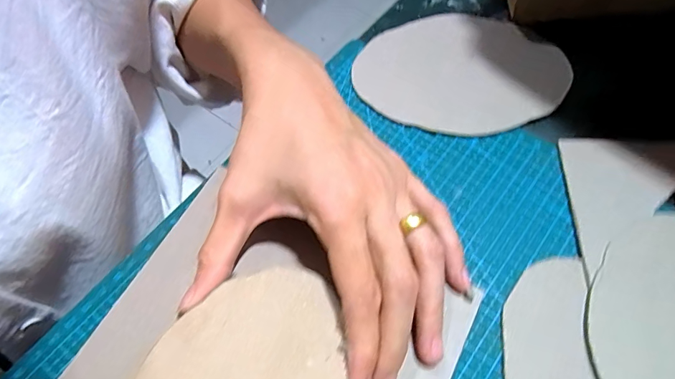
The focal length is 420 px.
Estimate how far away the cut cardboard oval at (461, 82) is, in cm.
27.1
